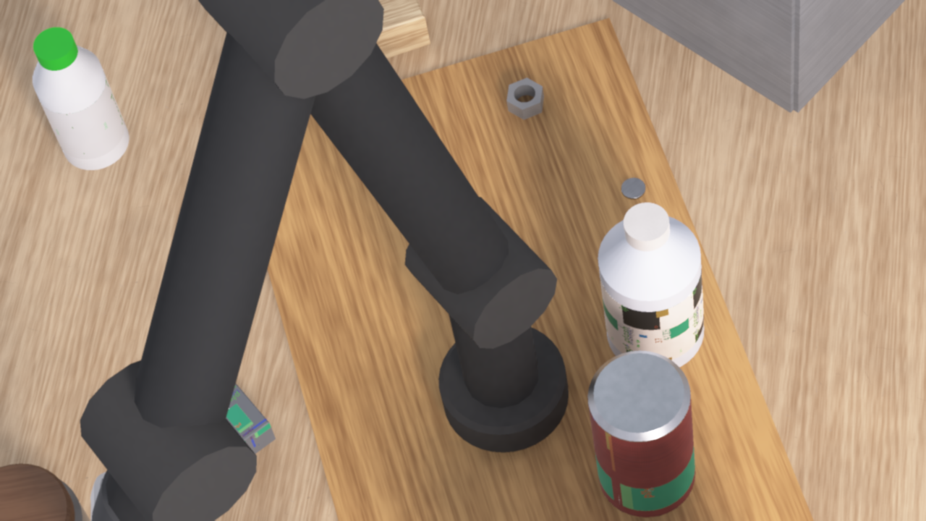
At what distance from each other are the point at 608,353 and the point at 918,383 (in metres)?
0.216

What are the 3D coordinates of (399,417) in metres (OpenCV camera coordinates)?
(-0.045, 0.111, 1.651)

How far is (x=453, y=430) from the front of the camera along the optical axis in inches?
64.61

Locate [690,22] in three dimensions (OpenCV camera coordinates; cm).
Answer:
(17.1, -17.9, 176.0)

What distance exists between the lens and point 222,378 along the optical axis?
1241mm

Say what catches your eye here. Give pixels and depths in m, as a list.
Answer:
- bottle [78,101]: 1.722 m
- nut [522,90]: 1.778 m

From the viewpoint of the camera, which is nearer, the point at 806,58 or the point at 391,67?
the point at 391,67

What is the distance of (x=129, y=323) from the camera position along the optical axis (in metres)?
1.719

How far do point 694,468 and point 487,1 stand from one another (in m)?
0.451

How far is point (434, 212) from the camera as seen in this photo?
1366 millimetres

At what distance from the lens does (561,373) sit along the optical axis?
1616 millimetres

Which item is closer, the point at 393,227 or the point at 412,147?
the point at 412,147

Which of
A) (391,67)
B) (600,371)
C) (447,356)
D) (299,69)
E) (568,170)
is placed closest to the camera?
(299,69)

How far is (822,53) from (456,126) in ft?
0.916

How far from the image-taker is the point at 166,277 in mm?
1231

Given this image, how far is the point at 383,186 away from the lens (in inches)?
52.26

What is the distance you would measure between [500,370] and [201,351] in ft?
1.224

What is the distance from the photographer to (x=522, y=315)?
1.498 m
